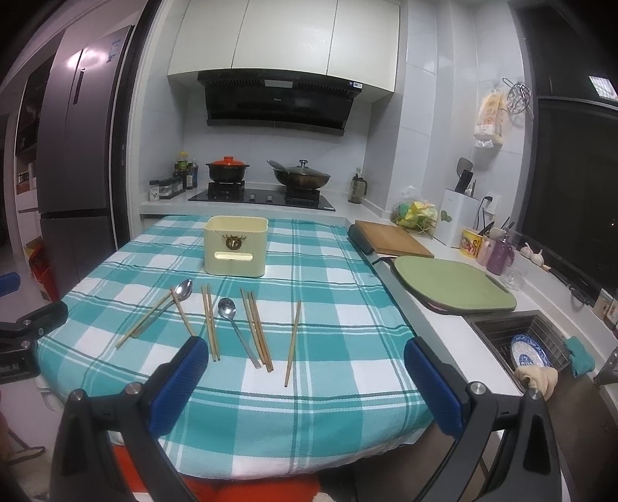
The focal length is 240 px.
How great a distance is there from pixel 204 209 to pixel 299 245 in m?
0.500

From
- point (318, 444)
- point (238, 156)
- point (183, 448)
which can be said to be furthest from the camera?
point (238, 156)

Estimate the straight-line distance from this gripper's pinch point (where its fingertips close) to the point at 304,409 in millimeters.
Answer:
222

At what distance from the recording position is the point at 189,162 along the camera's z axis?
53.24 inches

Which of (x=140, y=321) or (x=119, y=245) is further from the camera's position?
(x=119, y=245)

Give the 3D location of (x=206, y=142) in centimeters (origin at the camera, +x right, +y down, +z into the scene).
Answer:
(-65.5, -83.1, 132.4)

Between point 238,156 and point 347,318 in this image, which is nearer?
point 347,318

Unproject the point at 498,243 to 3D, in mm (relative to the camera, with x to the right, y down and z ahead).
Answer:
(723, -91, 668)

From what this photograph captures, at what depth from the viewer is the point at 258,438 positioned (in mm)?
245

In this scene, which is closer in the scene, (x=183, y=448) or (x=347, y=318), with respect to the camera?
(x=183, y=448)

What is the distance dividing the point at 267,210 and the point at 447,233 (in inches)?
31.62

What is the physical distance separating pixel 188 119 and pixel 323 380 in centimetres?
168.0

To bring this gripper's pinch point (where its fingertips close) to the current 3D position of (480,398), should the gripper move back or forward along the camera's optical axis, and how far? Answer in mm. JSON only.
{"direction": "back", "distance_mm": 72}

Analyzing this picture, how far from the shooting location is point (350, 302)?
546 mm

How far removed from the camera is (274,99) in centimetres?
110.8

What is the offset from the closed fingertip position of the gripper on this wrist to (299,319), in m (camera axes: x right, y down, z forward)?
(-0.012, 0.068, 0.341)

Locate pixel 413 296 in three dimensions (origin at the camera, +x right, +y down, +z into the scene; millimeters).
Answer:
(238, 65, 479)

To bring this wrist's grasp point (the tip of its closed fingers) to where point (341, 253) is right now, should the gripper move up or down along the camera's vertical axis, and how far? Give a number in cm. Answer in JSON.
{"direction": "up", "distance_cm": 8.3}

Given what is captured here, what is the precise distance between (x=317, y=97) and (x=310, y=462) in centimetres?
150.7

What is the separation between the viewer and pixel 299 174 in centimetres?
111.7

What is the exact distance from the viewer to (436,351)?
358 mm

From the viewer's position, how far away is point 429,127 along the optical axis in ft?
3.100

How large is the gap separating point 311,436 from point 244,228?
0.550m

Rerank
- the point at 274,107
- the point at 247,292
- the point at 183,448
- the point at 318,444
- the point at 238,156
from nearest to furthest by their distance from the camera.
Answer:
1. the point at 183,448
2. the point at 318,444
3. the point at 247,292
4. the point at 274,107
5. the point at 238,156

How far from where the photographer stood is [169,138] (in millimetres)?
1083

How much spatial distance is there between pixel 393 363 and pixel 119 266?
73.3 centimetres

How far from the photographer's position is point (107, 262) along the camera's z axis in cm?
53.8
